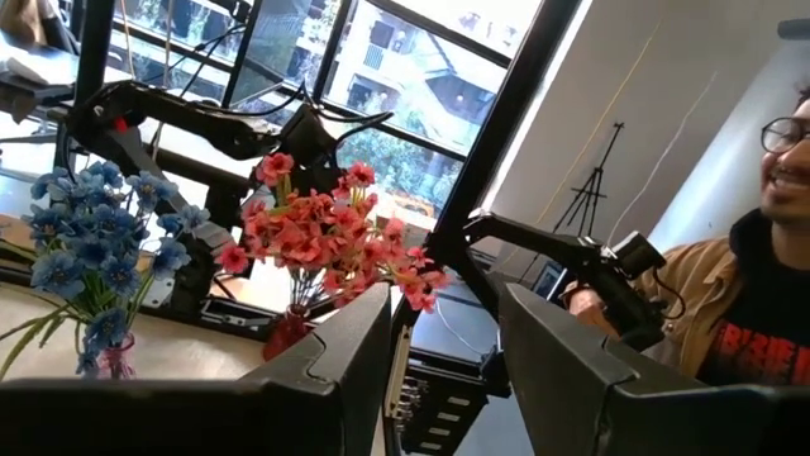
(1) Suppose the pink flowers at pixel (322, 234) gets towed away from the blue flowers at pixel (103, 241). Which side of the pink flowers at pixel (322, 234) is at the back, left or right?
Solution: Left.
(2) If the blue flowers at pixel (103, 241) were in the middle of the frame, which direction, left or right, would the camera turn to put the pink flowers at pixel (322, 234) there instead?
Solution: Right.
